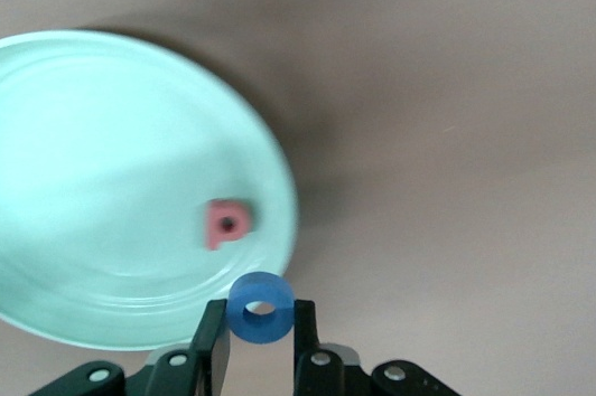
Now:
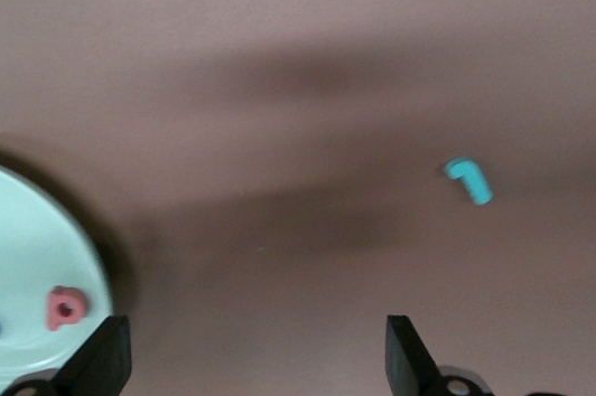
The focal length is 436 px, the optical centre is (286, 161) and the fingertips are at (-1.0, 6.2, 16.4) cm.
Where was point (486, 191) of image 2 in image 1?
out of view
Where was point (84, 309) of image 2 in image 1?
[250, 222]
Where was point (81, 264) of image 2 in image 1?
[252, 171]
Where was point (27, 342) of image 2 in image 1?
[182, 268]
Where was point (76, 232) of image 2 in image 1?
[262, 134]
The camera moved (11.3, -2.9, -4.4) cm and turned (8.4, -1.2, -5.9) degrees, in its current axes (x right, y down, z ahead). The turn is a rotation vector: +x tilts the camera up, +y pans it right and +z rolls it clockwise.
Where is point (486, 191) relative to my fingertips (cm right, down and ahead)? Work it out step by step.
Same point in image 1: out of view, so can't triangulate
Depth: about 26.3 cm
Right of the camera = (x - centre x) * depth / focal length = (486 - 286) * 26.3 / 436 = 12.1 cm
Down from the camera = (y - centre y) * depth / focal length = (191 - 161) * 26.3 / 436 = 1.8 cm
Offset = (right, down, depth) - fingertips = (12.1, 1.8, 26.3) - (-1.0, 6.2, 16.4) = (13.1, -4.4, 9.9) cm
Would the fingertips close on that exact spot? no
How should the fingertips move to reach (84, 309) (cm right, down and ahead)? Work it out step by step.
Same point in image 1: (250, 222)
Lens distortion: small
Corrected for the turn = (250, 222) rotated by (-8.4, 1.2, 5.9) degrees = (249, 285)
Disparity in x = 249 - 84 = 165 px
Pixels from centre = 249 - 286 = -37 px
Depth = (focal length * move right - pixels from centre * move ahead) / disparity = (436 * 11.3 - (-37) * (-4.4)) / 165 = (4926.8 - 162.8) / 165 = 4764 / 165 = 28.9 cm
Right of the camera: about -13.6 cm
Down from the camera: about 9.9 cm
Offset = (right, down, depth) - fingertips = (-13.6, 9.9, 28.9) - (-1.0, 6.2, 16.4) = (-12.6, 3.7, 12.5) cm
Would the fingertips close on that exact spot? no
